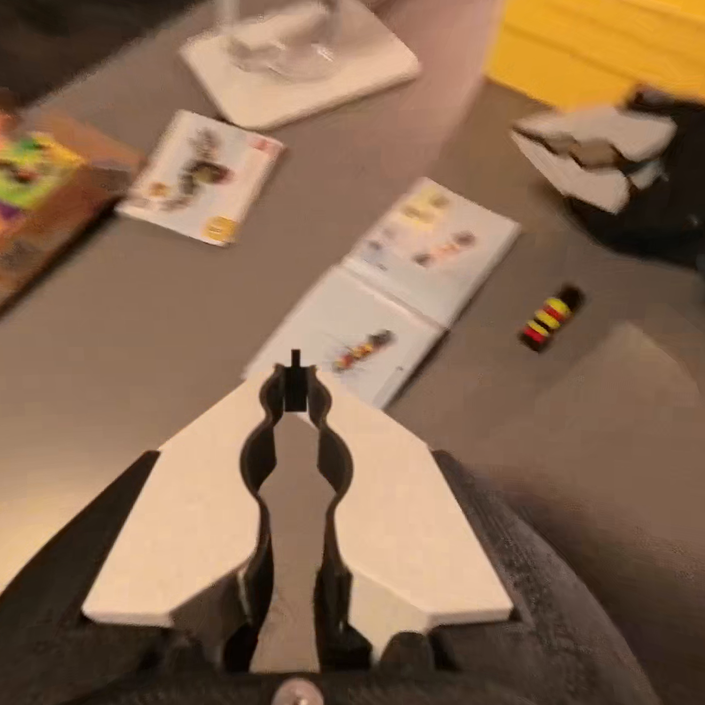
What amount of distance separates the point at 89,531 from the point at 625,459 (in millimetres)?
364

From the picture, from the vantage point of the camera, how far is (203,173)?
0.422 m

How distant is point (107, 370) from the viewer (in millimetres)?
316

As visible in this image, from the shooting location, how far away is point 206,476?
8.3 cm

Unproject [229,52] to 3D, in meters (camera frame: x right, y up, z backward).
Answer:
(-0.136, 0.308, -0.492)

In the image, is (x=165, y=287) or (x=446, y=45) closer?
(x=165, y=287)

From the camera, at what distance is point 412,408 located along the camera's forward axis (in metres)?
0.333

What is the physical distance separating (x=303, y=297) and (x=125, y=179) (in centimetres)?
18.9

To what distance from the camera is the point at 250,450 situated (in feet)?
0.302

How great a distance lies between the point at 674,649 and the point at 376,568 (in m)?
0.323

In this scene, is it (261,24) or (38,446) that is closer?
(38,446)

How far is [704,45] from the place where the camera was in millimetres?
425

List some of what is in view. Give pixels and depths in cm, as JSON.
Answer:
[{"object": "open instruction booklet", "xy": [394, 290], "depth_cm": 38.0}, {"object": "grey table", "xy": [67, 434], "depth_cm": 28.7}, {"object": "yellow bin", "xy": [655, 7], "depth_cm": 42.6}, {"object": "small black brick", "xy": [294, 393], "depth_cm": 14.5}]

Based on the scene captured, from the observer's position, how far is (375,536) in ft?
0.240

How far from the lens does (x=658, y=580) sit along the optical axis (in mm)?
292

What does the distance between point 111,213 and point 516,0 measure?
42.5 centimetres

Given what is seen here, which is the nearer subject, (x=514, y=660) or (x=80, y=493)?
(x=514, y=660)

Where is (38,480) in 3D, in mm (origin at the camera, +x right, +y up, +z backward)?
(-222, -91, -268)
